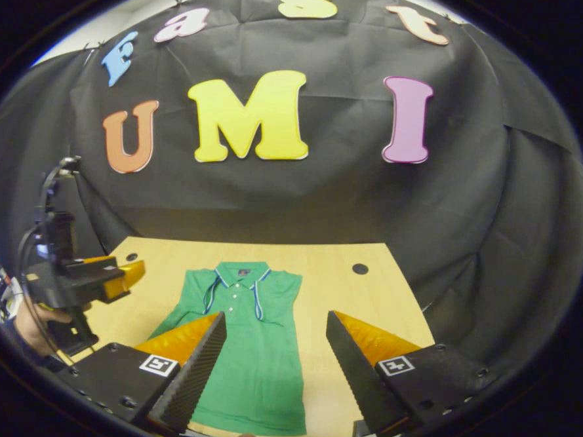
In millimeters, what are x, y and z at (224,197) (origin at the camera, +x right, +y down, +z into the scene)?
(-220, -80, 664)

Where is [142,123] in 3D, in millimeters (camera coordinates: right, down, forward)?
(-517, -392, 524)

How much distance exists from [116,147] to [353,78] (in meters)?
0.889

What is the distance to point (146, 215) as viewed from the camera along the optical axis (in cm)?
71.2

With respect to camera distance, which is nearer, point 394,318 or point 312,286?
point 394,318

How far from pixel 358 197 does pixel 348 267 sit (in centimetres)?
26.2

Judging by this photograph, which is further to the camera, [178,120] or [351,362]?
[178,120]

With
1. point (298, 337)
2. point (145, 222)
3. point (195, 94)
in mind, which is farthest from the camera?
point (145, 222)

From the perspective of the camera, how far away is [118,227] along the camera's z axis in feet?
2.447

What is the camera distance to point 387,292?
0.545 metres

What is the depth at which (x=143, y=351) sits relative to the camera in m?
0.060

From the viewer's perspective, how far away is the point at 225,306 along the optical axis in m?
0.495

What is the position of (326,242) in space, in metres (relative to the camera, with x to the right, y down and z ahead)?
(0.131, 0.099, 0.771)

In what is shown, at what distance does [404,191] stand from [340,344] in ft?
2.092

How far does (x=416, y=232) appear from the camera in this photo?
0.664 metres

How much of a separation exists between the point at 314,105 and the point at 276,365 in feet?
2.419

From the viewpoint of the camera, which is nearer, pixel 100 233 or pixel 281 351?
pixel 281 351

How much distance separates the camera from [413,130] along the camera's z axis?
488 millimetres

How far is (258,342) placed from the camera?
39.6cm

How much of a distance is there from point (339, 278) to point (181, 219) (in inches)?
24.08

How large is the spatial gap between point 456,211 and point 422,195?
15.7cm

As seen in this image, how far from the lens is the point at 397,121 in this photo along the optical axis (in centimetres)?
48.6

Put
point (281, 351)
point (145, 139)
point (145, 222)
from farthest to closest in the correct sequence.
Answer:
point (145, 222)
point (145, 139)
point (281, 351)
